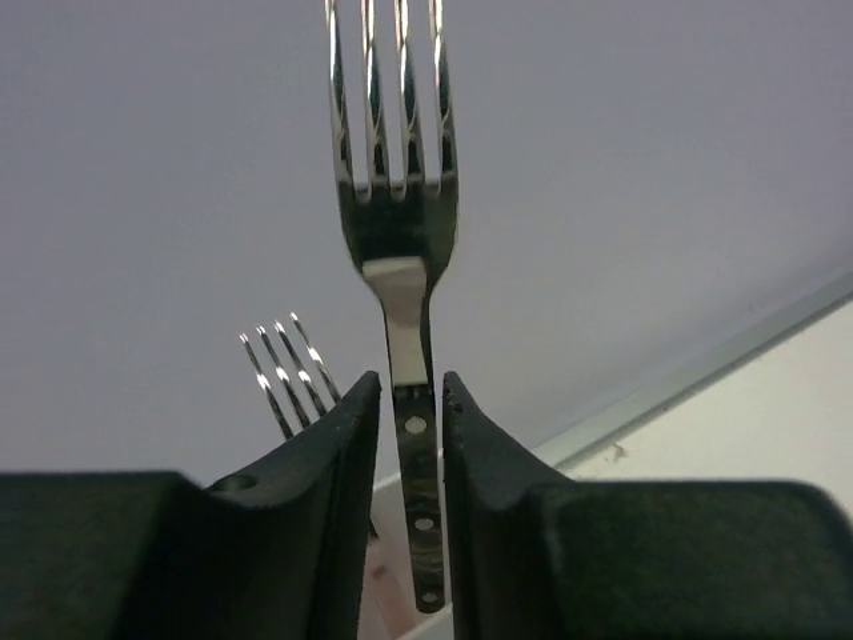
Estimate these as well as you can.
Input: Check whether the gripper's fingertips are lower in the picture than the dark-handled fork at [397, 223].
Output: yes
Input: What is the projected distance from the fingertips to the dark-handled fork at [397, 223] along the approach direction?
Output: 1.6 cm
